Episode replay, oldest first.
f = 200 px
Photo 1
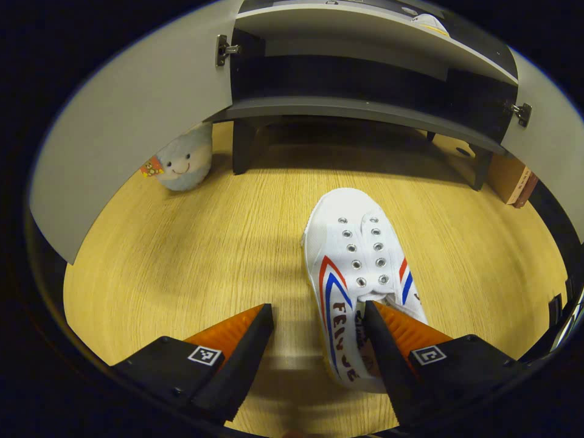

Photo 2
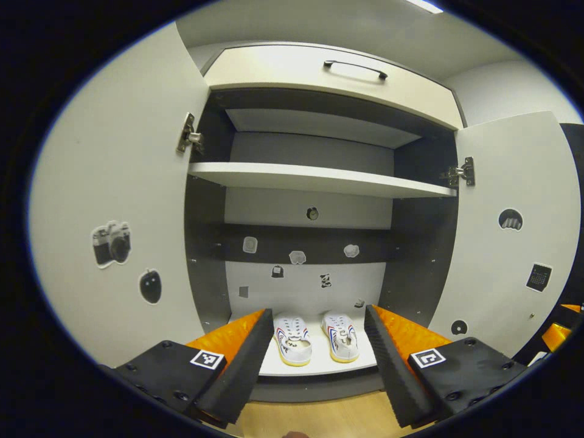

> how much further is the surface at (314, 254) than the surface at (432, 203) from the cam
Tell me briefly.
18.9 centimeters more distance.
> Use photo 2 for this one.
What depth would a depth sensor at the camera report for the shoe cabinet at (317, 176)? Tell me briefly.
31.3 centimeters from the camera.
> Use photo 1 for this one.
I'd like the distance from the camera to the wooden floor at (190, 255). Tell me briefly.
Roughly 22.5 centimeters.
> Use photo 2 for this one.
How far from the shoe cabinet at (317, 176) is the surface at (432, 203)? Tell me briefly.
30.5 centimeters or so.
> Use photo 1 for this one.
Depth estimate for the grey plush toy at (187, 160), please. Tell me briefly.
26.8 centimeters.
